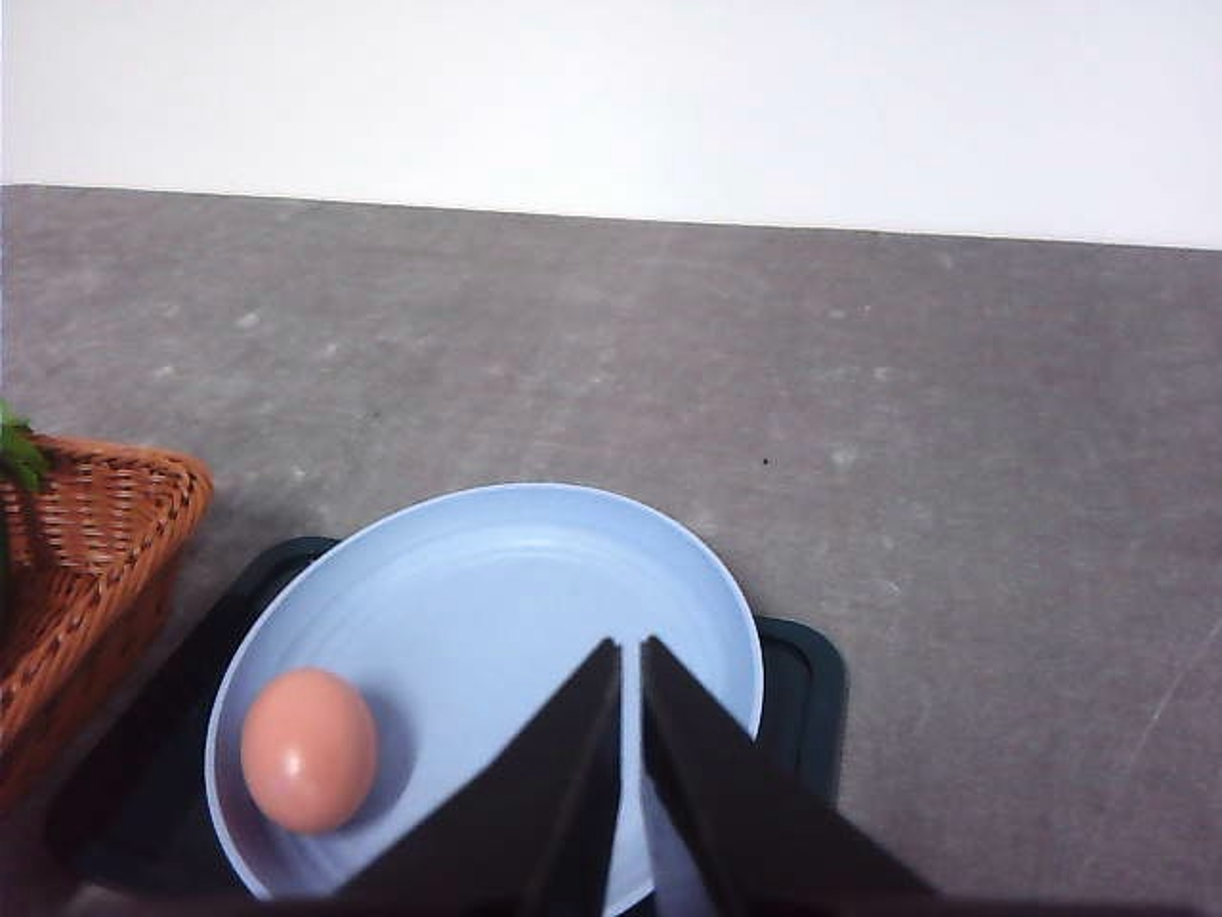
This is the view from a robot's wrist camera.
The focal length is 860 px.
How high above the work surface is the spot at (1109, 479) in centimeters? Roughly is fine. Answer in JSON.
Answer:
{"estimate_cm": 0}
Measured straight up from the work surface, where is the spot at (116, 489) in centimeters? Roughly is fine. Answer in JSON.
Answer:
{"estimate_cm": 5}
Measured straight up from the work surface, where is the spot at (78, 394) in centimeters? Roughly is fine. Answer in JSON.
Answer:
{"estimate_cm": 0}
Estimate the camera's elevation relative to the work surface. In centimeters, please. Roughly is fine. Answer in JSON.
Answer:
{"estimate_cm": 29}
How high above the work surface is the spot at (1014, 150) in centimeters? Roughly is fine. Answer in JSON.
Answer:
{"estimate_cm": 6}
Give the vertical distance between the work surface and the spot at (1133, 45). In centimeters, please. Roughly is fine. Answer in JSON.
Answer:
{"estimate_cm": 13}
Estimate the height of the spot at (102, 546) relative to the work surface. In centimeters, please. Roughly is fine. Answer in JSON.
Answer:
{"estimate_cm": 2}
